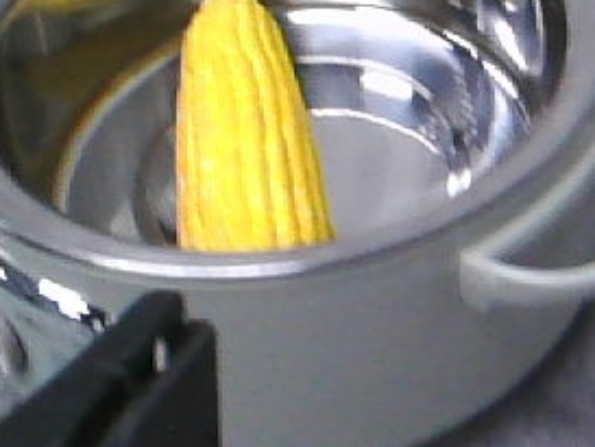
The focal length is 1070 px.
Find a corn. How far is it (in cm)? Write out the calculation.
Location: (251, 195)
Opposite edges: (177, 112), (306, 112)
Apparent size = 306 − 177 = 129 px
Actual size ≈ 4.7 cm
Depth = focal length × actual size / apparent size = 1070 × 4.7 / 129 = 39.0 cm
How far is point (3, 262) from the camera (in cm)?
31.0
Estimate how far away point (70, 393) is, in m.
0.090
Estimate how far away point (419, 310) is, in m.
0.309
